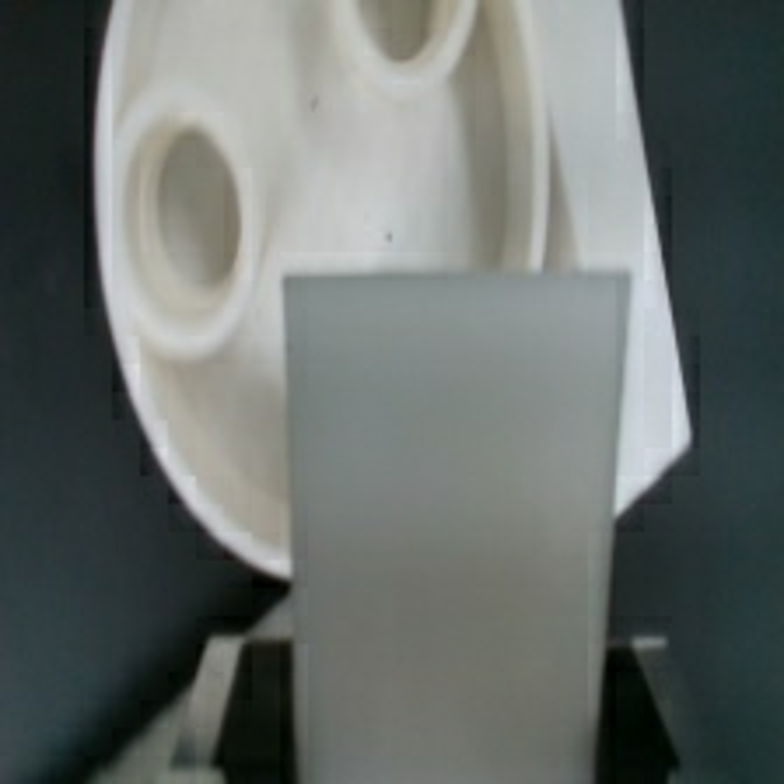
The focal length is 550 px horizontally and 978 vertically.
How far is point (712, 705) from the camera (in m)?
0.194
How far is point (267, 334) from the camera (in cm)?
14.8
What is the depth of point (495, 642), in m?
0.071
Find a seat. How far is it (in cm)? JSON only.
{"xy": [316, 211], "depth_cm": 14.7}
